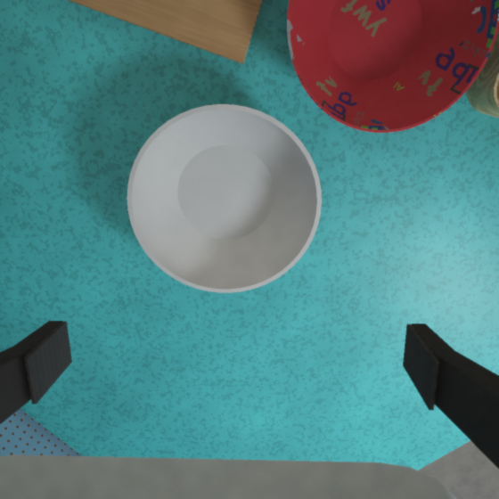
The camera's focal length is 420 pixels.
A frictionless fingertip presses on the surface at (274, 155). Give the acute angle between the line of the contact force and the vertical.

36 degrees.

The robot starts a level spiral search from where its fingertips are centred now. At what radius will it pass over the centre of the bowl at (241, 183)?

0.7 centimetres.

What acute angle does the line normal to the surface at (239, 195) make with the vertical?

0 degrees.

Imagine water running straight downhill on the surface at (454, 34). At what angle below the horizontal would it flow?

48 degrees.

